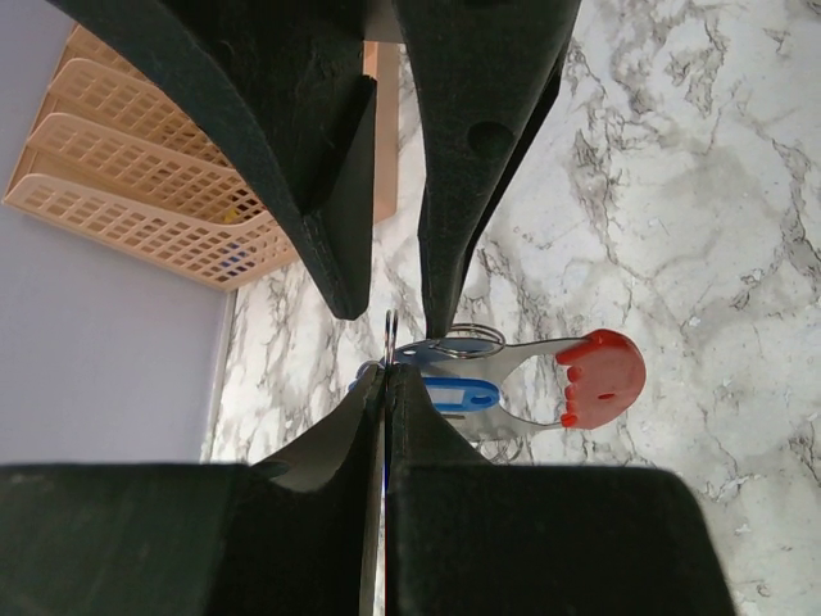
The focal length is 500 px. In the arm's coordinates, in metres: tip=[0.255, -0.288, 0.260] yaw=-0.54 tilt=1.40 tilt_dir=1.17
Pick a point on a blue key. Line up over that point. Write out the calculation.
Blue key: at (449, 393)
Spot straight below the gripper: (643, 477)
Offset right in the picture ≈ 0.007 m (measured parallel to the ground, though from here the point appears left of the landing spot)
Offset up in the picture ≈ -0.002 m
Picture right, in the arm's axes = (cos(yaw), sin(yaw)) = (cos(-0.54), sin(-0.54)) = (0.858, -0.514)
Picture up, in the arm's axes = (-sin(yaw), cos(yaw)) = (0.514, 0.858)
Move = offset right × picture right + offset up × picture up = 0.007 × (0.858, -0.514) + (-0.002) × (0.514, 0.858) = (0.005, -0.005) m
Target = tip + move = (0.255, -0.288) + (0.005, -0.005) = (0.260, -0.293) m
Distance to move = √(0.005² + (-0.005)²) = 0.007 m
Lined up before the move (within 0.02 m)? 0.007 < 0.02, so yes
